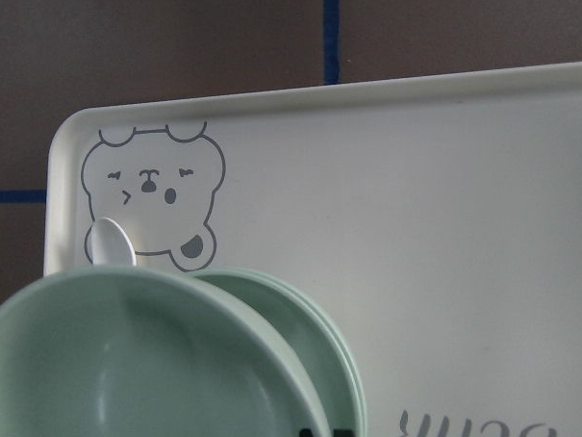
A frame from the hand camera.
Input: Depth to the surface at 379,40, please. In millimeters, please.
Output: Approximately 263 millimeters
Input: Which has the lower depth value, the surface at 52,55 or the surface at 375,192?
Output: The surface at 375,192
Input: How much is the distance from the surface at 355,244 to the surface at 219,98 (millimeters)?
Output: Approximately 125 millimeters
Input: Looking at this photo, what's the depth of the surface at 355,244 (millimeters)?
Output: Approximately 258 millimeters
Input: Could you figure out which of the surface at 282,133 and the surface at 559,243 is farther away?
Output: The surface at 282,133
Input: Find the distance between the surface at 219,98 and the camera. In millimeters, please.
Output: Approximately 282 millimeters
